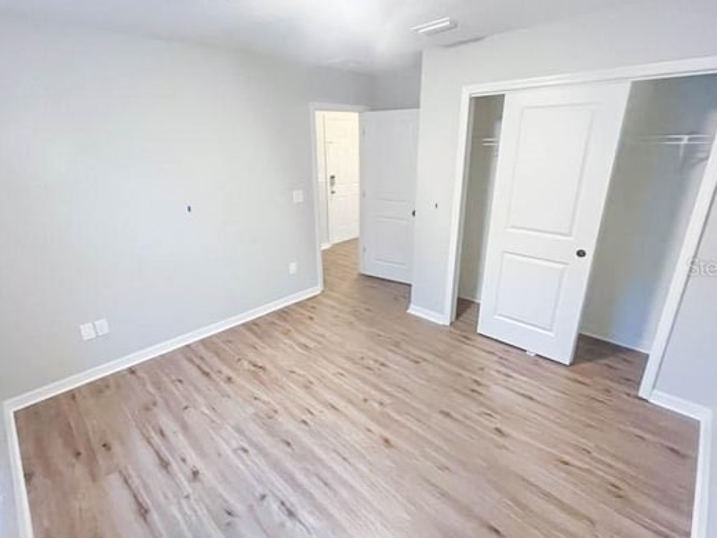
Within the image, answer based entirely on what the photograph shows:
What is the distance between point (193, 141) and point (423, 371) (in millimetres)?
2441

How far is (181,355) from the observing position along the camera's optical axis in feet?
9.68

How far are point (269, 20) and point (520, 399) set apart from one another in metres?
2.82

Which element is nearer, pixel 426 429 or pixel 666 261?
pixel 426 429

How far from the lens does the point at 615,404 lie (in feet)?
7.93

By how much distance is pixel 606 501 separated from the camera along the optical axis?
1780 millimetres

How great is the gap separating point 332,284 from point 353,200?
2213mm

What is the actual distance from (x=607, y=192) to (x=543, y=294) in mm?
814

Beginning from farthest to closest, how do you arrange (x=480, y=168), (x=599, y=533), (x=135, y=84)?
1. (x=480, y=168)
2. (x=135, y=84)
3. (x=599, y=533)

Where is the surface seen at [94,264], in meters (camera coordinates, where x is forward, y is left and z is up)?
(2.50, 1.80, 0.03)

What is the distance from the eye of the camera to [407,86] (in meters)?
3.93

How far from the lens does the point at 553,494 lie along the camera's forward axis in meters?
1.82

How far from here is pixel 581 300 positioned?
2.63m

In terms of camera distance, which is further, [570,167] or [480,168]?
[480,168]

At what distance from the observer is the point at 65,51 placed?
215 cm

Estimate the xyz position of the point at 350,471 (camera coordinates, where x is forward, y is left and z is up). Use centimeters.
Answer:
(193, 4, -104)

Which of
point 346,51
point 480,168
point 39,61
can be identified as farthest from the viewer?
point 480,168

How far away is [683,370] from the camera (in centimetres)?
231

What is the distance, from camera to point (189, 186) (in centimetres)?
286

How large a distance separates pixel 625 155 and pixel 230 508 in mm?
3401

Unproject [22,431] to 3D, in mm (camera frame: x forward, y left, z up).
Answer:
(2156, 1975, -950)

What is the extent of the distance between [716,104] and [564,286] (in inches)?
57.3

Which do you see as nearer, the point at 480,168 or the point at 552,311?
the point at 552,311
